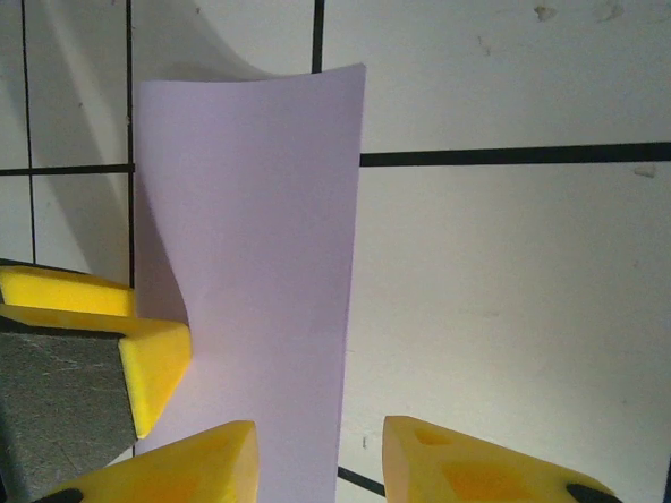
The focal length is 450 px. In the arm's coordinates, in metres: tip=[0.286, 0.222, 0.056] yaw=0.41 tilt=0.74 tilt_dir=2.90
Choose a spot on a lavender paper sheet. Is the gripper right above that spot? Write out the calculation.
Lavender paper sheet: pixel (248, 164)
Going straight down, the gripper lands at: (409, 387)
Gap right in the image: about -0.058 m
Gap up in the image: about 0.072 m
Image right, in the arm's axes = (cos(yaw), sin(yaw)) = (cos(0.41), sin(0.41)) = (0.917, 0.399)
Image up, in the arm's axes = (-sin(yaw), cos(yaw)) = (-0.399, 0.917)
Move = gap right * image right + gap up * image up = -0.058 * (0.917, 0.399) + 0.072 * (-0.399, 0.917) = (-0.082, 0.043) m
Target = tip + move = (0.286, 0.222) + (-0.082, 0.043) = (0.204, 0.265) m
Length of the move = sqrt((-0.082)^2 + 0.043^2) = 0.093 m
Lined up (within 0.02 m)? 0.093 >= 0.02, so no
